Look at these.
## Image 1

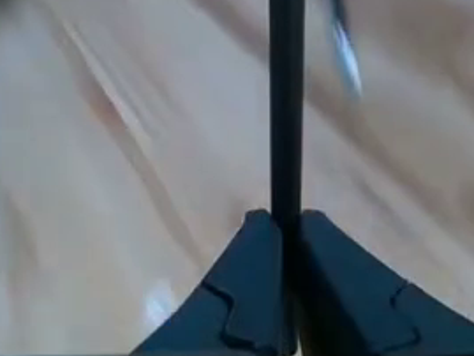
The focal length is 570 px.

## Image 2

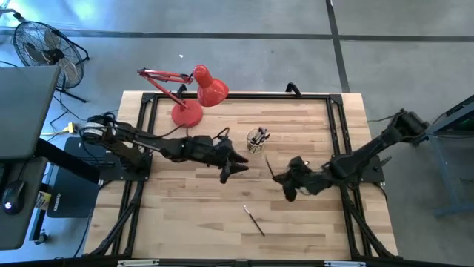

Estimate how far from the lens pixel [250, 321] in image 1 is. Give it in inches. 2.6
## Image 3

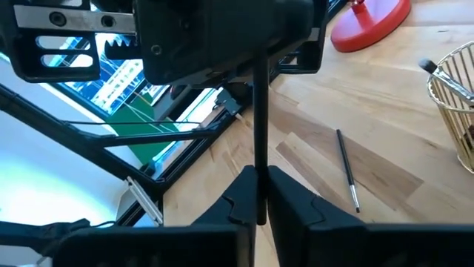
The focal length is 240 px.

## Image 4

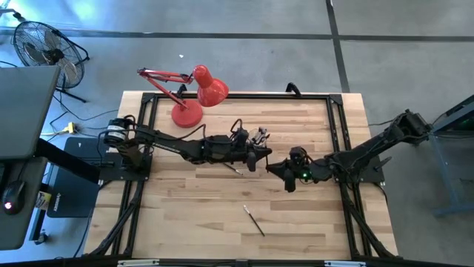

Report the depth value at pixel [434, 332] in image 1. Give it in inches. 2.5
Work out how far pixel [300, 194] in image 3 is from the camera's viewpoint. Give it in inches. 3.0
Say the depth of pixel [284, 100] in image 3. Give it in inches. 21.2
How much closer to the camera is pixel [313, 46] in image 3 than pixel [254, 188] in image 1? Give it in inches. 4.1
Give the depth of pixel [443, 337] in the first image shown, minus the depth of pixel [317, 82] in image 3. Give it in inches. -16.9
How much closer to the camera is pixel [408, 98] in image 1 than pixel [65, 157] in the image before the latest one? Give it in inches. 93.3
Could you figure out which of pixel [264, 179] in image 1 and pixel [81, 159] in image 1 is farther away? pixel [81, 159] in image 1
